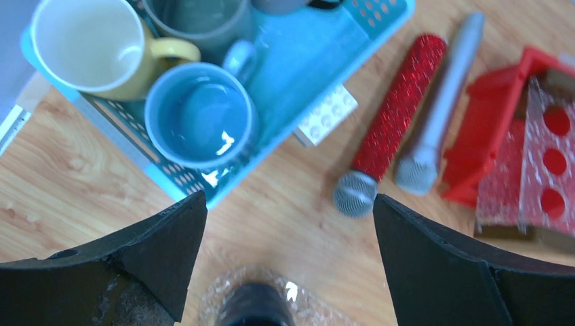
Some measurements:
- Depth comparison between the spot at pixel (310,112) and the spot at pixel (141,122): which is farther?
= spot at pixel (141,122)
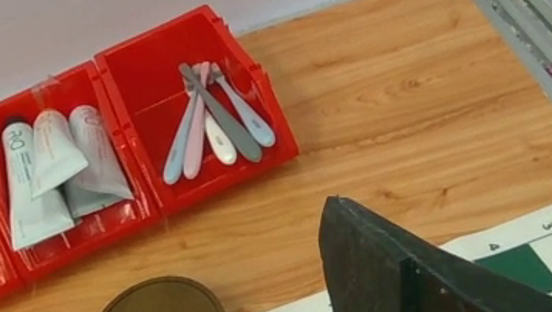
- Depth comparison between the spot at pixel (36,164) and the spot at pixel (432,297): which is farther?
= spot at pixel (36,164)
